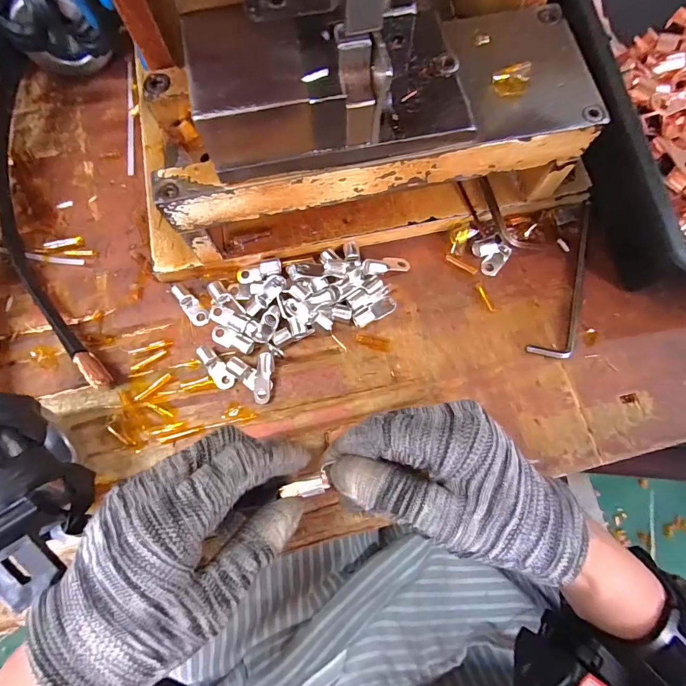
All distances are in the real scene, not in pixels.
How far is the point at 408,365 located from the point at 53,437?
21.9 centimetres

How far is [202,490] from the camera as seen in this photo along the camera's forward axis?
163mm

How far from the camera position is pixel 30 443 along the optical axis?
200mm

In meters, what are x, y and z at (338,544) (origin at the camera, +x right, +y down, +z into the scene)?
(-0.004, 0.171, 0.340)

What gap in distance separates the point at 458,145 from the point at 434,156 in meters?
0.012

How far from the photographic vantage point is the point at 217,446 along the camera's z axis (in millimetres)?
186

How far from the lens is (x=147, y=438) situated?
25.4cm

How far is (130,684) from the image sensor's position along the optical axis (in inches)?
5.93

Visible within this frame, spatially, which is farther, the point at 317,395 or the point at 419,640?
the point at 419,640

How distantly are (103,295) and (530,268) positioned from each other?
0.300 meters

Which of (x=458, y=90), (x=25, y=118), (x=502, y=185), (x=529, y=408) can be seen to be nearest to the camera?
(x=458, y=90)

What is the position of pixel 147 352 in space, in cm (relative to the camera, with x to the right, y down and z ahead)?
(-13.0, 0.6, 26.7)

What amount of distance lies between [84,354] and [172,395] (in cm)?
5.9

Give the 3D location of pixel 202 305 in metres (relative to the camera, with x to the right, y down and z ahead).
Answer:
(-0.096, -0.026, 0.276)

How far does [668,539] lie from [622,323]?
916 mm

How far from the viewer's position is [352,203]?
0.280m

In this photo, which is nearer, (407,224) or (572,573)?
(572,573)

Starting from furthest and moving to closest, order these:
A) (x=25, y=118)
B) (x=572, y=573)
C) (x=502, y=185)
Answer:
(x=25, y=118) → (x=502, y=185) → (x=572, y=573)

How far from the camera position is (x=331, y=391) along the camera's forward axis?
0.854 feet

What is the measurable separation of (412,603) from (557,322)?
234 millimetres

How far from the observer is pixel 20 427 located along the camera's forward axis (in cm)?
19.8

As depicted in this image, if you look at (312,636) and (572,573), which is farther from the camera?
(312,636)

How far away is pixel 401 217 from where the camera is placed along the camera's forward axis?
10.86 inches
